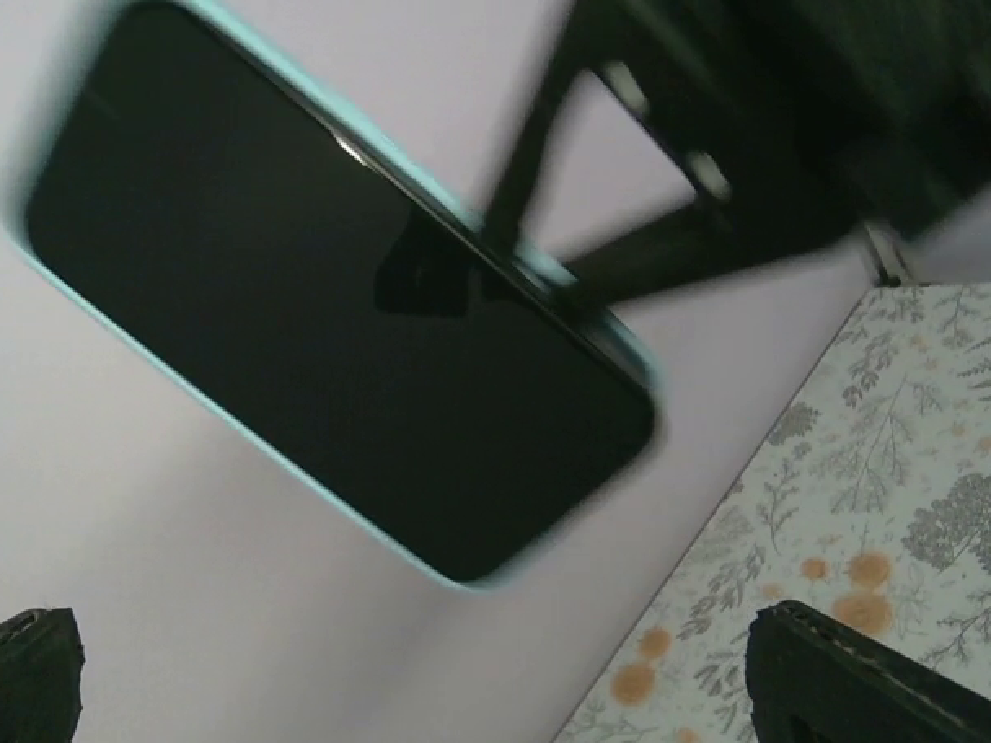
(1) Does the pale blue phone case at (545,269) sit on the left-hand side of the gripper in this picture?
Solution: no
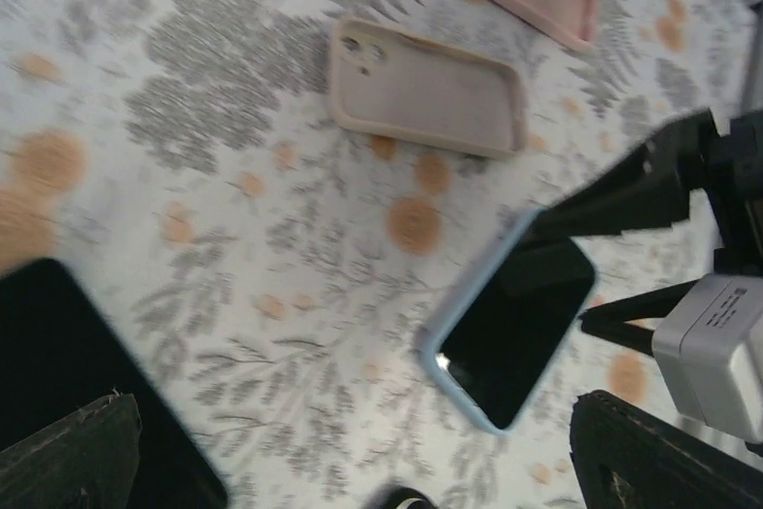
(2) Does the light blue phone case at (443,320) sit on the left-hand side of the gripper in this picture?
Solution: no
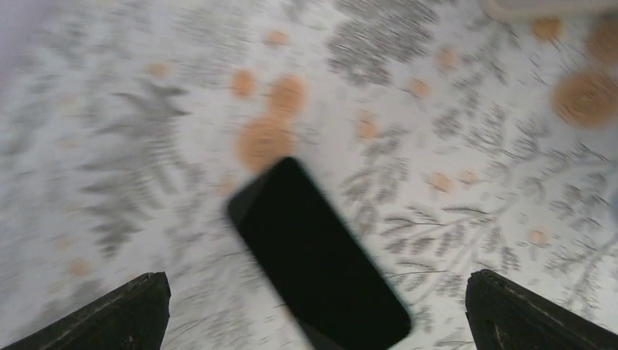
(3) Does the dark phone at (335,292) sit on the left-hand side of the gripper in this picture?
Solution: no
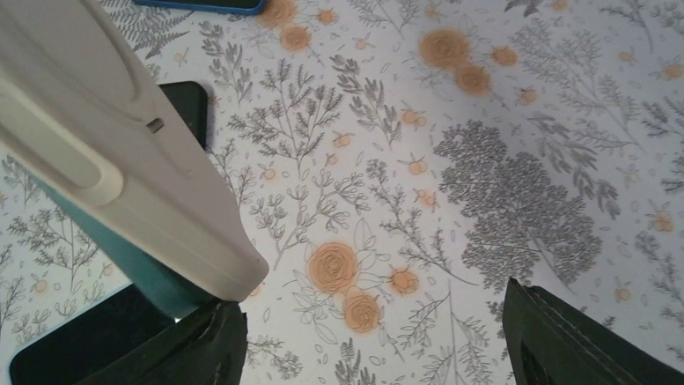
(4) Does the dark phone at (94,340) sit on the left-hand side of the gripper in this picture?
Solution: yes
